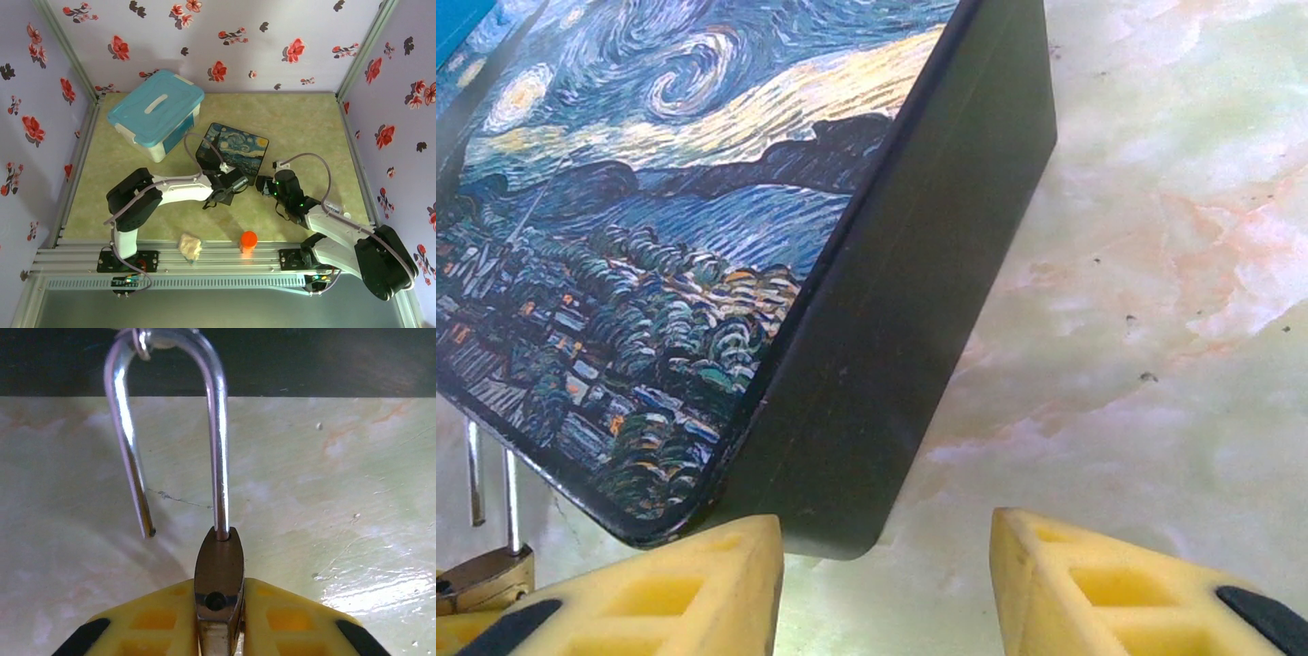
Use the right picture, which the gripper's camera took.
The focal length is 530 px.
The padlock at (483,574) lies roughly 158mm from the fingertips.
